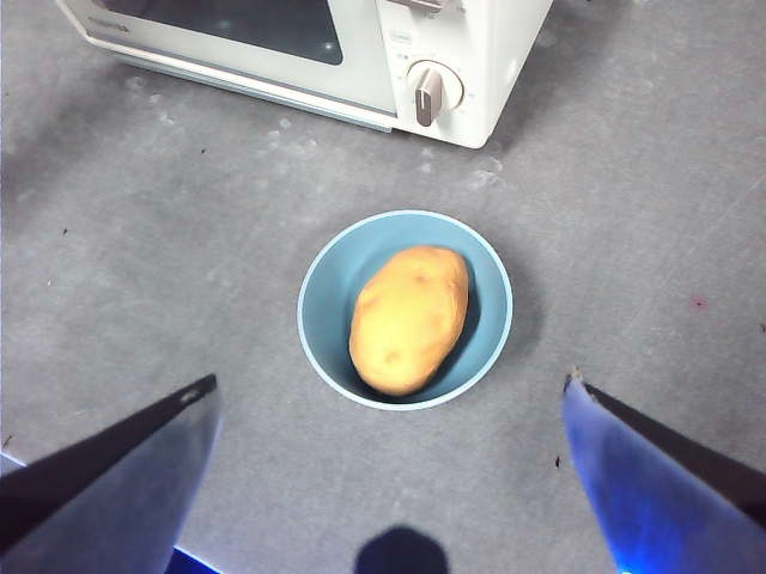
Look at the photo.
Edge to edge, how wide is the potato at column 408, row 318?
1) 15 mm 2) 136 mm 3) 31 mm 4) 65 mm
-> 4) 65 mm
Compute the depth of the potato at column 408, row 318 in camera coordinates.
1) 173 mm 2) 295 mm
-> 2) 295 mm
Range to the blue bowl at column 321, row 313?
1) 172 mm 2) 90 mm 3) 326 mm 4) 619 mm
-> 3) 326 mm
